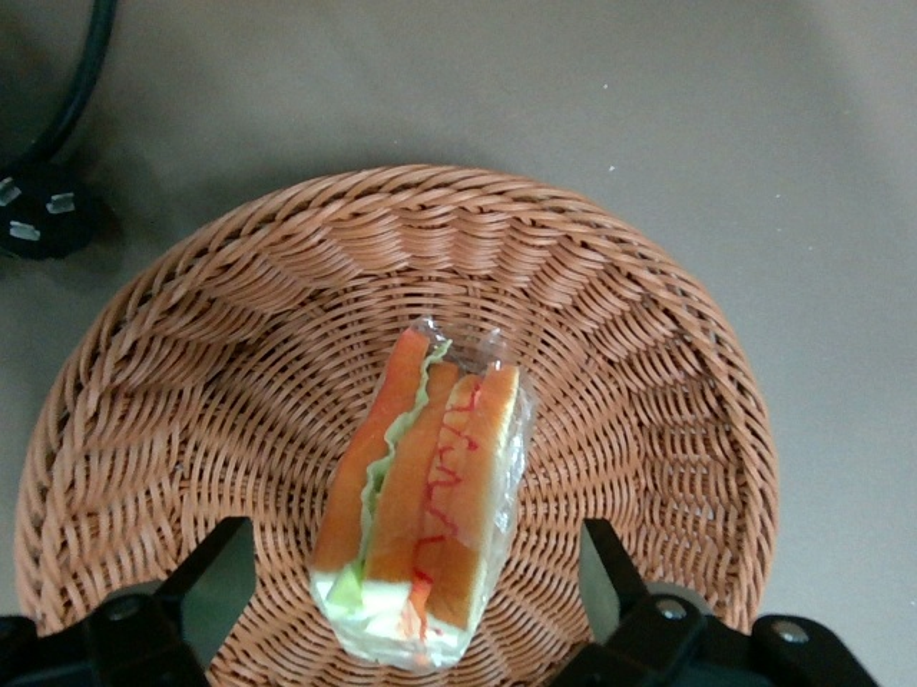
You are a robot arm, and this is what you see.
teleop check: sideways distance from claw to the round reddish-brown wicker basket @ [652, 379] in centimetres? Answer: right by 9.7 cm
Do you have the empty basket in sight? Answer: no
